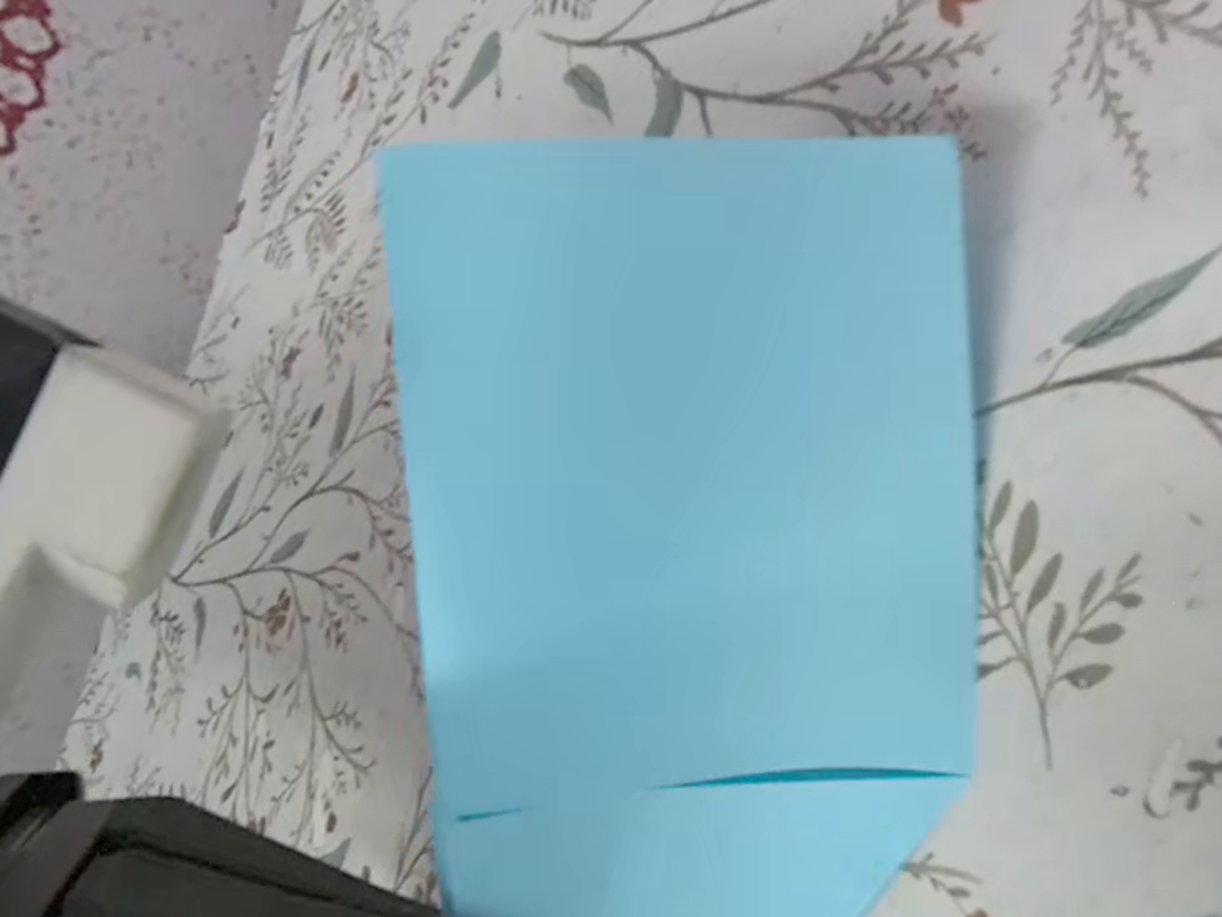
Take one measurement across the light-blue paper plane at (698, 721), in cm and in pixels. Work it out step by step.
Physical size ≈ 8.9 cm
Edges: (432, 744), (971, 699)
Size in pixels = √((971 − 432)² + (744 − 699)²) = 541 px
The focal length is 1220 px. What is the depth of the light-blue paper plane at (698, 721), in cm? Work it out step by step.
Depth = focal length × physical size / size in pixels = 1220 × 8.9 / 541 = 20.1 cm
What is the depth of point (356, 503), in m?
0.39
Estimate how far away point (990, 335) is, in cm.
21.5
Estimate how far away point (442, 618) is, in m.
0.20
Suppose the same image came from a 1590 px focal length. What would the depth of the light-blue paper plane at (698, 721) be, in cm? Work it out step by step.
Depth = focal length × physical size / size in pixels = 1590 × 8.9 / 541 = 26.2 cm
